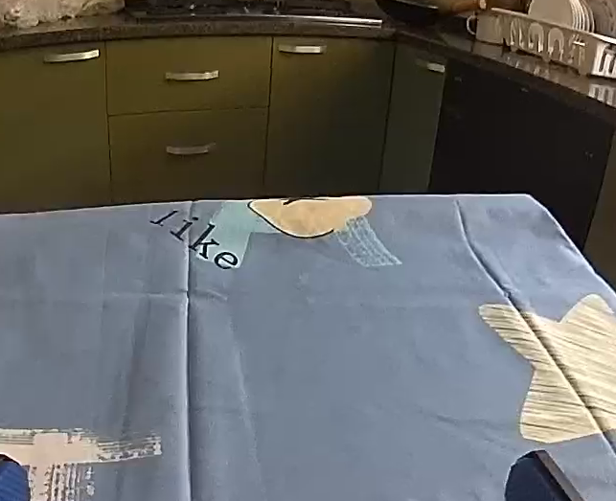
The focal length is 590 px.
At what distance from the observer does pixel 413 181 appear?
175.2 centimetres

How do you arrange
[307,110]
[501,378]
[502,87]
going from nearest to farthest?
[501,378] → [502,87] → [307,110]

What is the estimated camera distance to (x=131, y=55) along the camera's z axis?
4.863 feet

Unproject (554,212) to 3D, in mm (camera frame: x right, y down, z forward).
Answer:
(541, -91, 1216)

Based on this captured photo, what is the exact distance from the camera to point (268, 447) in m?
0.32

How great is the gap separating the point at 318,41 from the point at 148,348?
1.44 meters

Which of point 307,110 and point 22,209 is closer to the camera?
point 22,209

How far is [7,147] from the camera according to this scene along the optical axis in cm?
145.3

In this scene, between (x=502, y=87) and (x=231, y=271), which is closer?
(x=231, y=271)

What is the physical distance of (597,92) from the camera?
113.5 cm

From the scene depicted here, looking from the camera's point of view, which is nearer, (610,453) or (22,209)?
(610,453)

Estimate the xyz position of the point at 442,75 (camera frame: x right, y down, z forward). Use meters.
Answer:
(0.369, -0.481, 1.539)

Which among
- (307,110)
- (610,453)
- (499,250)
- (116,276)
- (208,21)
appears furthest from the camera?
(307,110)

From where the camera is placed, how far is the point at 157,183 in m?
1.67

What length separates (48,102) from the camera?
1447 millimetres

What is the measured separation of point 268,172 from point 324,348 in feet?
4.64

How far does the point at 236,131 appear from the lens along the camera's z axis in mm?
1684

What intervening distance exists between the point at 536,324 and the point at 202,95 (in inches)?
52.75

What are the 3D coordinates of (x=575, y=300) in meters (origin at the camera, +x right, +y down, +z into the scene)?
(0.243, 0.041, 0.495)

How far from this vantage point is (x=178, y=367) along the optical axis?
0.37 metres

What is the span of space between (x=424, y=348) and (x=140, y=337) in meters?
0.20

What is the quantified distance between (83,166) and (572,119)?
4.114 ft

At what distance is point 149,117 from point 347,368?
4.436ft
